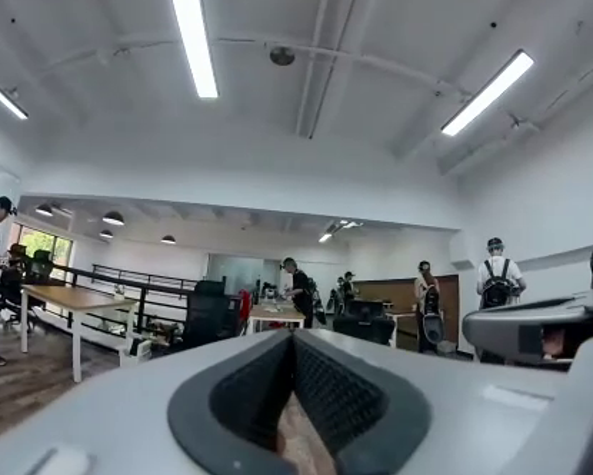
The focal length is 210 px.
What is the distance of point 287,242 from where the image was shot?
570.4 centimetres

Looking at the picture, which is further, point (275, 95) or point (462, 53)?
point (275, 95)

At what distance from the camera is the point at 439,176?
11.444 feet

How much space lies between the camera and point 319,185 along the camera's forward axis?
3.043 meters

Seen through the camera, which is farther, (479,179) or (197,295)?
(479,179)

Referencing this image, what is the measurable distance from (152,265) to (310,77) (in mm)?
5582

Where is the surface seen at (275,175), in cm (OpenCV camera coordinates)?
(-30.6, -88.9, 297.5)

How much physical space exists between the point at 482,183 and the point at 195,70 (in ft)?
14.505

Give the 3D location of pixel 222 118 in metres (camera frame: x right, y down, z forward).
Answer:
(-1.181, -1.896, 3.021)

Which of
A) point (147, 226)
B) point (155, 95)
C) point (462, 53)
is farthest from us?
point (147, 226)

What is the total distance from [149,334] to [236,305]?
122.3 centimetres

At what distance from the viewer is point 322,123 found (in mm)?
2914

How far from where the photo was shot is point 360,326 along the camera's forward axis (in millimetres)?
1698

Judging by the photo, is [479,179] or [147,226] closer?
[479,179]

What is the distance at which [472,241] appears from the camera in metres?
3.170

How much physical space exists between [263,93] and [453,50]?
2.437 meters

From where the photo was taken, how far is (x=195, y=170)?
9.211 feet

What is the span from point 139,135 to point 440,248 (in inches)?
237.35

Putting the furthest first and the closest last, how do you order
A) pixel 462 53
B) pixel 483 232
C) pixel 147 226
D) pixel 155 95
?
1. pixel 147 226
2. pixel 483 232
3. pixel 155 95
4. pixel 462 53

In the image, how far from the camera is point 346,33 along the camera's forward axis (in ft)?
5.175

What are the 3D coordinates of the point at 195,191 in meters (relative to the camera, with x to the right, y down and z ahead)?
(-1.402, -0.634, 2.754)

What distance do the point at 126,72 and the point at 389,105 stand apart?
3817 millimetres

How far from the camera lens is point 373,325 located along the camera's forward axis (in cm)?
165.8
